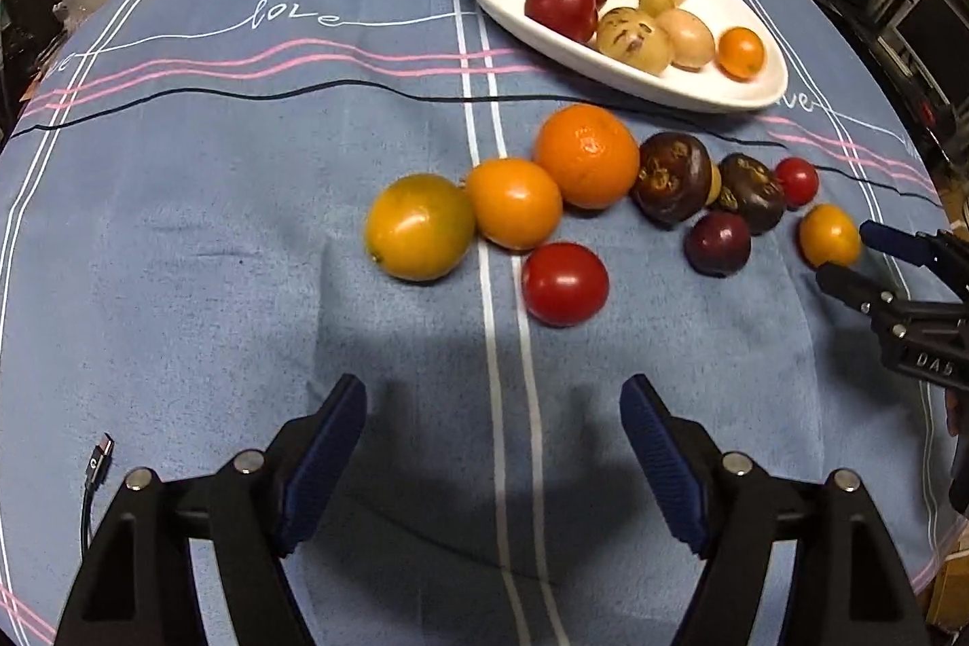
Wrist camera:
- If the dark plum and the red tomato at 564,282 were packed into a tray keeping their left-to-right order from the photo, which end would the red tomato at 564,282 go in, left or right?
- Left
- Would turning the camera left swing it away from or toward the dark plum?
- Away from
